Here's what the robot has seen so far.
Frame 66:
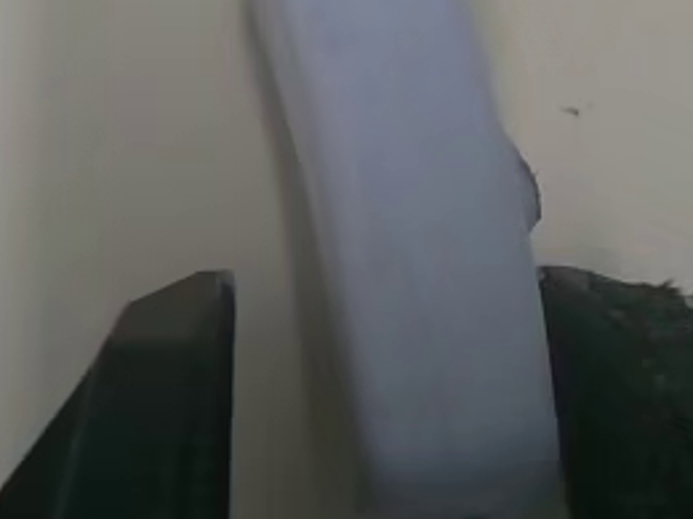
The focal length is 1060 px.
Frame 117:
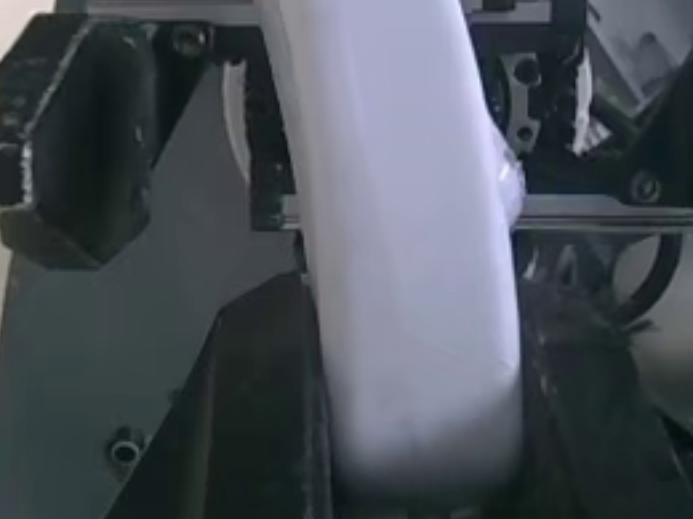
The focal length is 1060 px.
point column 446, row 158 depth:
7.7 cm.
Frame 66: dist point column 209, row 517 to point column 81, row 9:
7.1 cm.
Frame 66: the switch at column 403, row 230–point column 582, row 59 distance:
4.2 cm.
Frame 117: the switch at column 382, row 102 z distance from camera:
7.8 cm.
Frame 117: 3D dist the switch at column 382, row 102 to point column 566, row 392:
2.5 cm.
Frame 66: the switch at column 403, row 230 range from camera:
8.4 cm.
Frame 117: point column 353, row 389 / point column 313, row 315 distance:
0.7 cm.
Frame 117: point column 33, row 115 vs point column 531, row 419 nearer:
Point column 531, row 419.
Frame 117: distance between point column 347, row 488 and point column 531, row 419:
1.4 cm.
